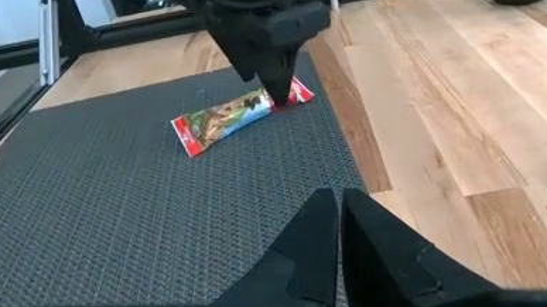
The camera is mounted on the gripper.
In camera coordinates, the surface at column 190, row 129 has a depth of 443 millimetres.
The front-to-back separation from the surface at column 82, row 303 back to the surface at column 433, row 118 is 88 millimetres.
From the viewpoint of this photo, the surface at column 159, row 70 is 616 millimetres away.
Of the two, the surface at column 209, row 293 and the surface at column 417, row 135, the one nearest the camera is the surface at column 209, row 293.
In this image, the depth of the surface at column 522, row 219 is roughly 278 millimetres.
